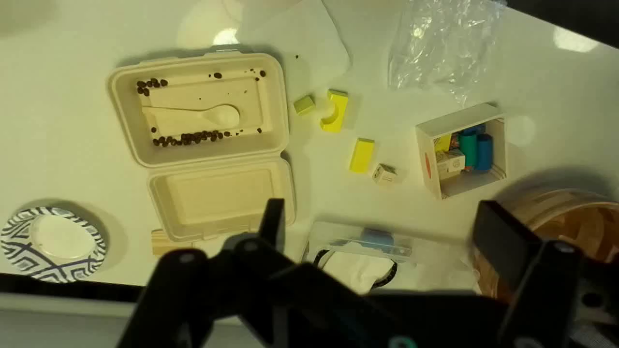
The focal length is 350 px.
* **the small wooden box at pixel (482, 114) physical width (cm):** 15.0
